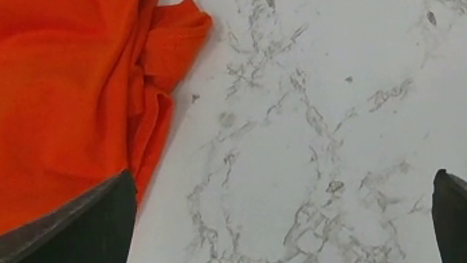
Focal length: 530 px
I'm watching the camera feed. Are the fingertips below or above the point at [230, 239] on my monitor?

The fingertips appear above the point at [230, 239] in the image.

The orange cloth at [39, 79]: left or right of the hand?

Easy: left.

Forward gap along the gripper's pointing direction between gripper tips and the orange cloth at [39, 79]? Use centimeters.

About 19.0 cm, forward only.

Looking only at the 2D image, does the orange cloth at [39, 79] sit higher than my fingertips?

Yes.

